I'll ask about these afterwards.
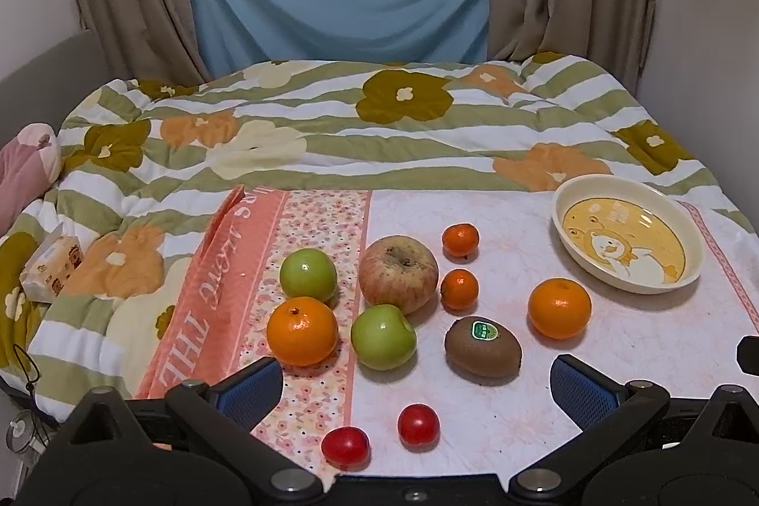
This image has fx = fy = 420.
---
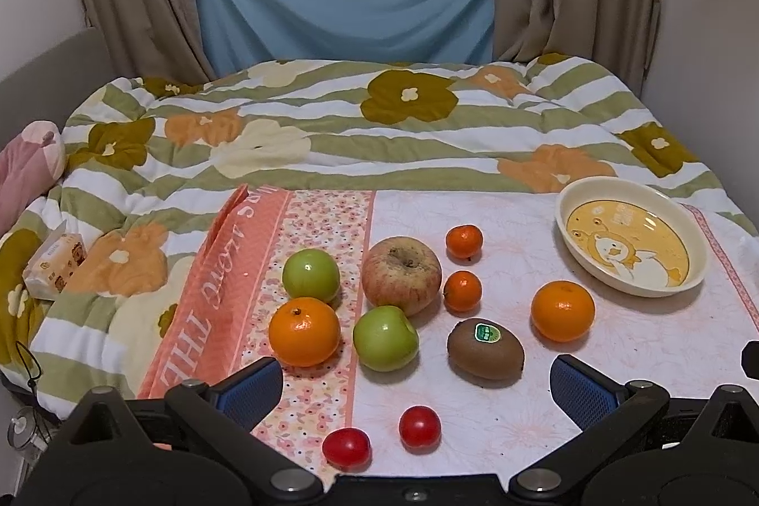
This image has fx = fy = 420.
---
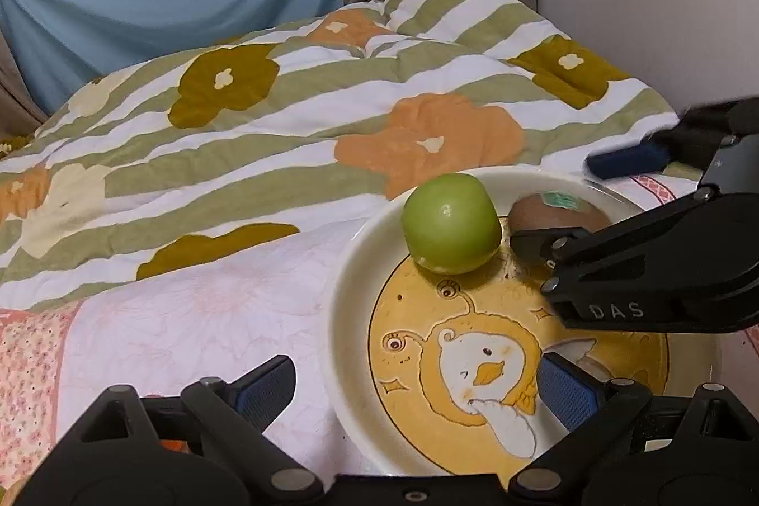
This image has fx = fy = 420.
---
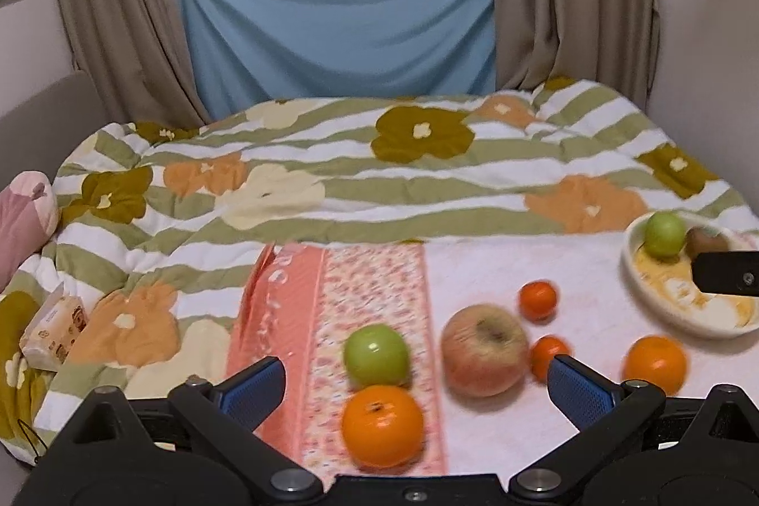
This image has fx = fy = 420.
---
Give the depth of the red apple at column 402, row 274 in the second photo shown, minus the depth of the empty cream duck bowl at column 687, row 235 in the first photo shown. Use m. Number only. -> -0.095
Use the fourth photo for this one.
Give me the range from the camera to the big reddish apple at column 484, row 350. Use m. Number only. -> 0.290
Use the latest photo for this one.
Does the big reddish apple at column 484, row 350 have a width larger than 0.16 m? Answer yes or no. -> no
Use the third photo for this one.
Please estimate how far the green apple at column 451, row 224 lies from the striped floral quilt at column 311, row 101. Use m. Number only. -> 0.556
